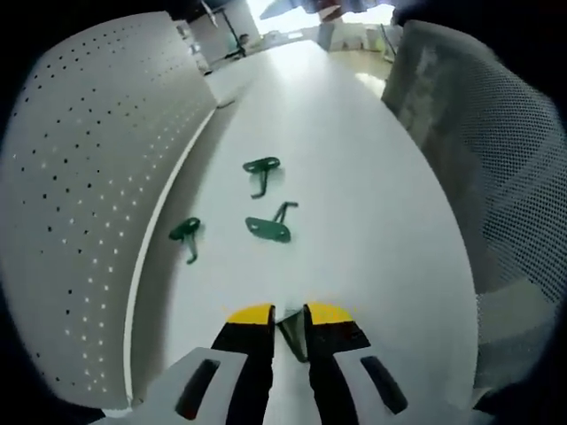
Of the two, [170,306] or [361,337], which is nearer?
[361,337]

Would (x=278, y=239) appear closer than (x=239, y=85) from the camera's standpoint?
Yes

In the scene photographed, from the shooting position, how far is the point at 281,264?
0.16 metres

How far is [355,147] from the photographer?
0.21 m

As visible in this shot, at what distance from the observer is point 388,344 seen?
0.316ft

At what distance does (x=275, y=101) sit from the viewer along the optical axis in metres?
0.35

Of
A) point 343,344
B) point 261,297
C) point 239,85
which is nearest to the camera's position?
point 343,344

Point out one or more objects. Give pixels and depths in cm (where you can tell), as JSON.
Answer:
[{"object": "green hook", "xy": [294, 338], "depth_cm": 11.8}, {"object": "perforated panel", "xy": [89, 212]}]

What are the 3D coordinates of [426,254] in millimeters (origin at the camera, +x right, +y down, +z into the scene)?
(115, 31, 121)

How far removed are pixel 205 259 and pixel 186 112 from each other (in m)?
0.34

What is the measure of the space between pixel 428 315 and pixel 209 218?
24.0 cm

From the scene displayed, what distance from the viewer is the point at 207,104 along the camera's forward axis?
16.03 inches

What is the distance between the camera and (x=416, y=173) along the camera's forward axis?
0.16m

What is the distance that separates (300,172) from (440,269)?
173 mm

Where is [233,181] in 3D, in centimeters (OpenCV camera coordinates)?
(-6.8, -4.4, 23.3)

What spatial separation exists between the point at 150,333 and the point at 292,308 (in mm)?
180

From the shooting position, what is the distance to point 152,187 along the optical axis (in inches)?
9.73

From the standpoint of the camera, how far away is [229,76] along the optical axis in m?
0.76
